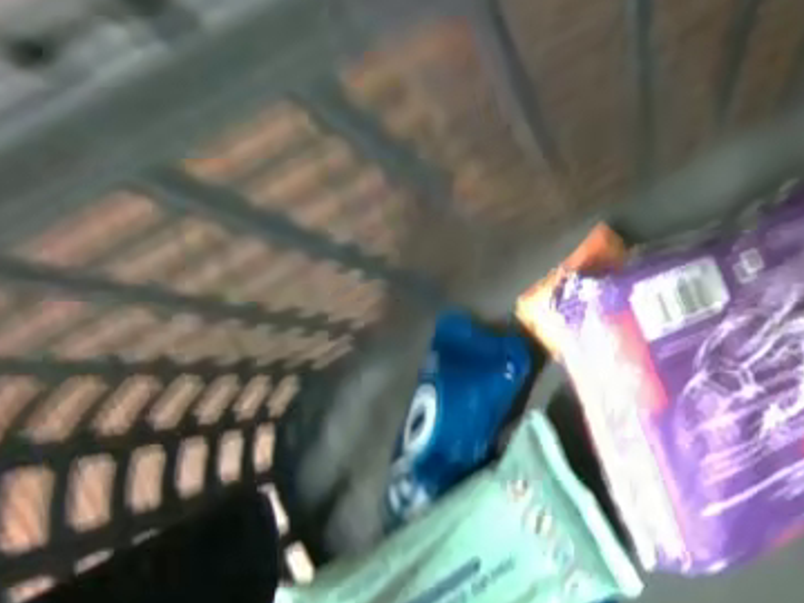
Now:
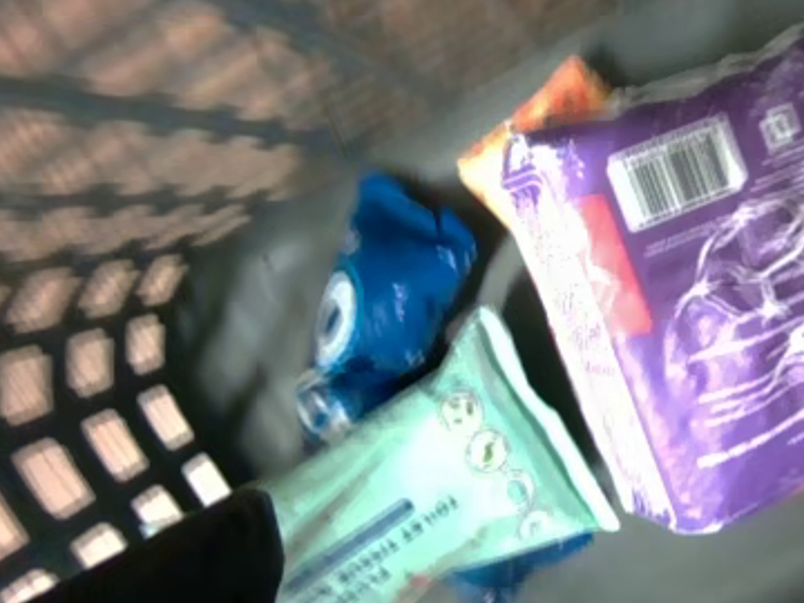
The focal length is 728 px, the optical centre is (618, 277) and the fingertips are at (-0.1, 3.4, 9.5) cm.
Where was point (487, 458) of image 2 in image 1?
[539, 527]
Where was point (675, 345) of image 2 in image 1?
[683, 419]
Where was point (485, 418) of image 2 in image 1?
[537, 495]
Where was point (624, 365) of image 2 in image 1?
[647, 434]
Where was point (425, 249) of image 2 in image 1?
[491, 363]
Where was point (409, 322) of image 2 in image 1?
[477, 423]
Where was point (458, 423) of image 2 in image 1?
[517, 497]
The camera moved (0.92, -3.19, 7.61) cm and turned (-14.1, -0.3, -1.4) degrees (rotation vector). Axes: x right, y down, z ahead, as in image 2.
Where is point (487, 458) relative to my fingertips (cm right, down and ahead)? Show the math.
Match in image 1: (539, 527)
Lens distortion: small
Corrected for the turn = (539, 527) rotated by (14.1, 0.3, 1.4) degrees = (543, 337)
Disparity in y = 337 - 458 = -121 px
Pixels from centre = 337 - 277 = 60 px
Depth = (focal length * move down - pixels from centre * move ahead) / disparity = (728 * (-3.19) - 60 * 7.61) / (-121) = (-2322.32 - 456.6) / (-121) = -2778.92 / (-121) = 23.0 cm
Right of the camera = (x - centre x) * depth / focal length = (487 - 618) * 23.0 / 728 = -4.1 cm
Down from the camera = (y - centre y) * depth / focal length = (458 - 277) * 23.0 / 728 = 5.7 cm
Offset = (right, down, depth) - fingertips = (-4.1, 5.7, 23.0) - (-0.1, 3.4, 9.5) = (-4.0, 2.3, 13.5) cm
Is that point where the fingertips would close? no
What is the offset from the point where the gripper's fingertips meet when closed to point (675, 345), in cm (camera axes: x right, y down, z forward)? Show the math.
Match in image 1: (683, 419)
Lens distortion: small
Corrected for the turn = (683, 419) rotated by (14.1, 0.3, 1.4) degrees = (684, 240)
Disparity in y = 240 - 345 = -105 px
Pixels from centre = 240 - 277 = -37 px
Depth = (focal length * move down - pixels from centre * move ahead) / disparity = (728 * (-3.19) - (-37) * 7.61) / (-105) = (-2322.32 - (-281.57)) / (-105) = -2040.75 / (-105) = 19.4 cm
Right of the camera = (x - centre x) * depth / focal length = (675 - 618) * 19.4 / 728 = 1.5 cm
Down from the camera = (y - centre y) * depth / focal length = (345 - 277) * 19.4 / 728 = 1.8 cm
Offset = (right, down, depth) - fingertips = (1.5, 1.8, 19.4) - (-0.1, 3.4, 9.5) = (1.6, -1.6, 9.9) cm
Is that point where the fingertips would close? no
